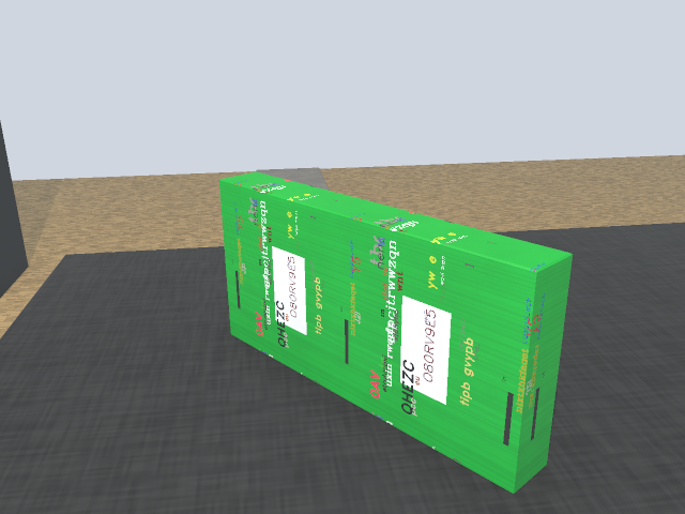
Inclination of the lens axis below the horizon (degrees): 20
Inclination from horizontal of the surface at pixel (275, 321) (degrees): 90
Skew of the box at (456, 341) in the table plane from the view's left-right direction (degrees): 46
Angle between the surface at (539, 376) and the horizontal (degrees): 90
